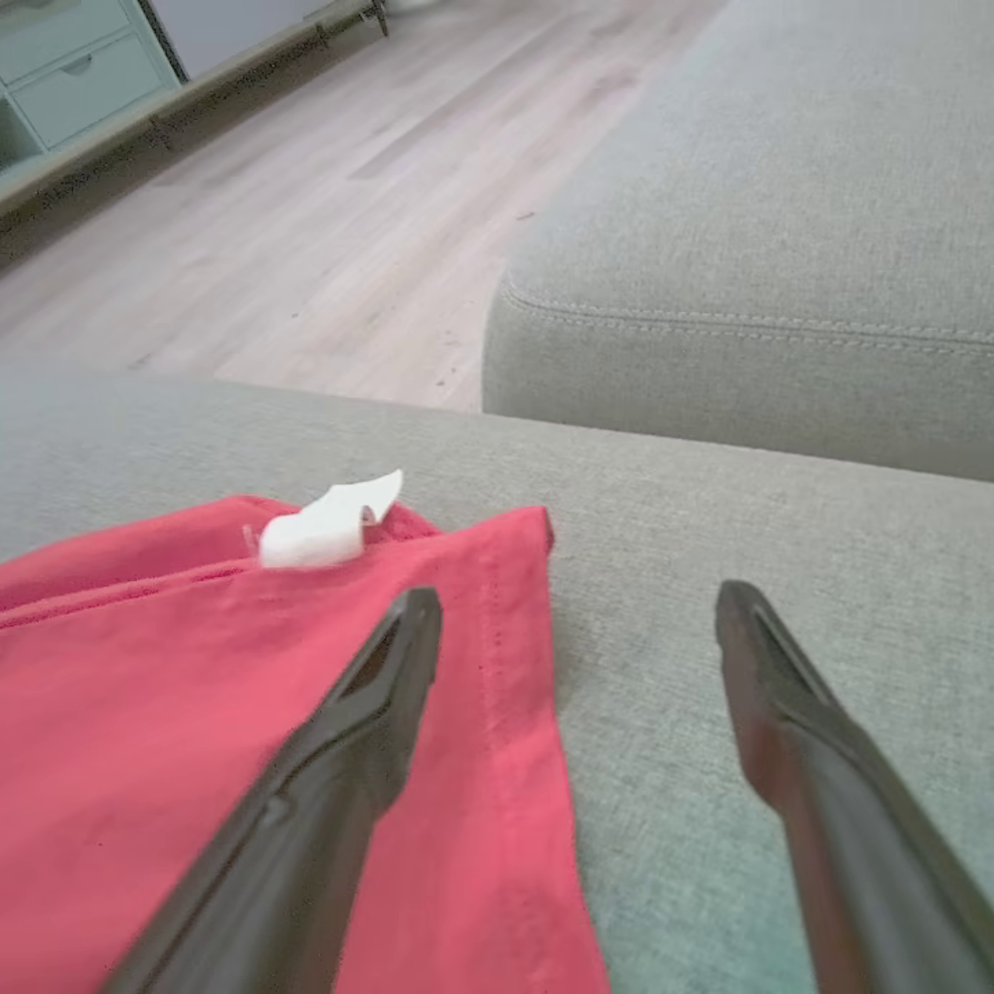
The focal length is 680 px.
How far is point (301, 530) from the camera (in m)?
0.170
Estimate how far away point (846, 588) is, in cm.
18.2
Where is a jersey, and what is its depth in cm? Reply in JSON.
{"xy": [31, 773], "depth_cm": 14.4}
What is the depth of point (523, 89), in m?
1.698
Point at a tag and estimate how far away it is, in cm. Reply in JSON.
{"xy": [327, 523], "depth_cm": 17.2}
